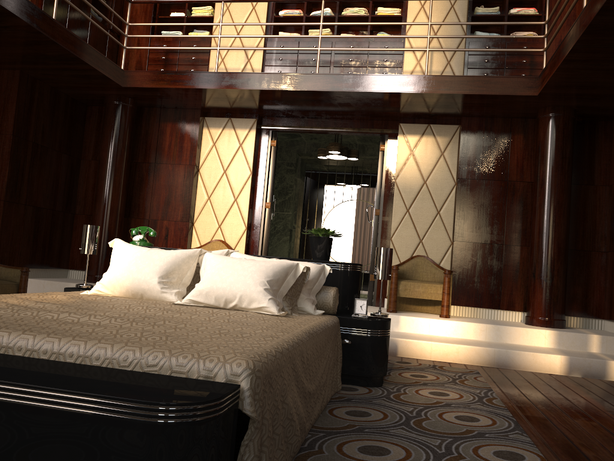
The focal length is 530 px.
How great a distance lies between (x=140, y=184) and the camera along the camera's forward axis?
226 inches

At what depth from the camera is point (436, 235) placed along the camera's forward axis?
17.1 feet

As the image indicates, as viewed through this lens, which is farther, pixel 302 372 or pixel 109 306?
pixel 109 306

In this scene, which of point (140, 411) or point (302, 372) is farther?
point (302, 372)

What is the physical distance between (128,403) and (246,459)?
343 mm

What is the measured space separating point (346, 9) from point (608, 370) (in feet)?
14.0

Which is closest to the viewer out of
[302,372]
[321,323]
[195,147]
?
[302,372]

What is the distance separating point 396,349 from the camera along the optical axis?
4033 mm

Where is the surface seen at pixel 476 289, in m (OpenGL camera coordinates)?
(1.61, -0.55, -5.02)

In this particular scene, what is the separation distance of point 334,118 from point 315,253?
272 cm

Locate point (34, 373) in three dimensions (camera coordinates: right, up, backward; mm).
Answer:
(-602, -314, -1174)

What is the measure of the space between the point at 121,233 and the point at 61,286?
788 millimetres

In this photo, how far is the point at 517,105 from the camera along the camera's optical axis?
4.74 meters

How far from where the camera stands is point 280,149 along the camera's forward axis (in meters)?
7.26

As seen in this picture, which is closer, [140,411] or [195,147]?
[140,411]

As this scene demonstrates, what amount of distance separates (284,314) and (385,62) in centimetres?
391

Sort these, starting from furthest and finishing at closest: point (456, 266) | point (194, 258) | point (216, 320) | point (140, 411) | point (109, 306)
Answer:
point (456, 266) → point (194, 258) → point (109, 306) → point (216, 320) → point (140, 411)

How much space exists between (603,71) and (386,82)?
5.50ft

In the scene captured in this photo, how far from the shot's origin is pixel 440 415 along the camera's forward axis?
2.38 m

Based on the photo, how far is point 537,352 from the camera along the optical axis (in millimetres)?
3871

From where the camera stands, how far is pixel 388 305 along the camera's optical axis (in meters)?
4.80

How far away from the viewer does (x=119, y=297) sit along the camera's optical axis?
2600mm

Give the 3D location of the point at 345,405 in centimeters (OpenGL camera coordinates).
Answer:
(18, -79, -241)
